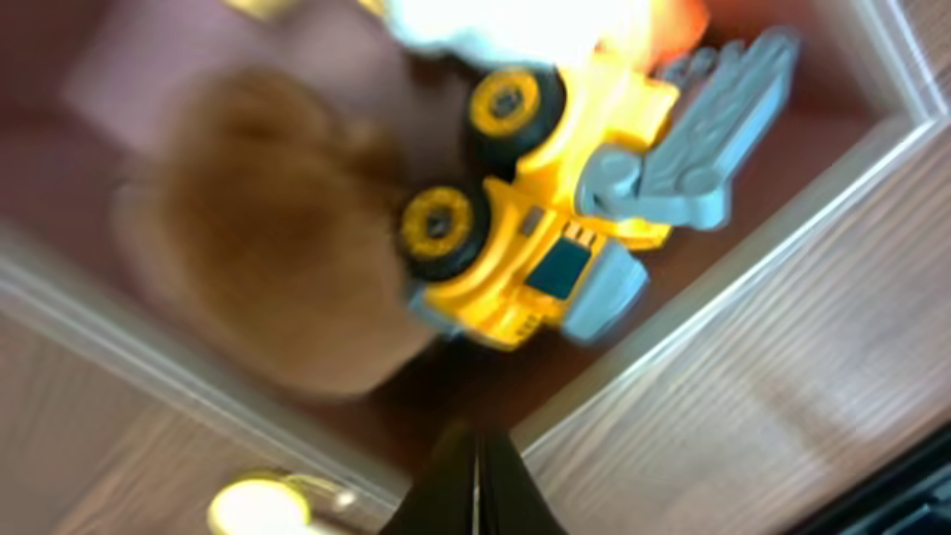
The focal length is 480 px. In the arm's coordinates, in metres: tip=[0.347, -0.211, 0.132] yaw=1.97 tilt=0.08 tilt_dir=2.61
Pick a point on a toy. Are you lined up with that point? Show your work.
Toy: at (516, 245)
Going straight down, the gripper lands at: (463, 306)
Offset right in the picture ≈ 0.015 m
Offset up in the picture ≈ 0.018 m
Picture right, in the arm's axes = (cos(yaw), sin(yaw)) = (cos(1.97), sin(1.97)) = (-0.389, 0.921)
Picture up, in the arm's axes = (-sin(yaw), cos(yaw)) = (-0.921, -0.389)
Move = offset right × picture right + offset up × picture up = 0.015 × (-0.389, 0.921) + 0.018 × (-0.921, -0.389) = (-0.022, 0.007) m
Goal = tip + move = (0.347, -0.211) + (-0.022, 0.007) = (0.325, -0.204) m
Distance to move = √((-0.022)² + 0.007²) = 0.023 m
Lined up (within 0.02 m)? 0.023 ≥ 0.02, so no
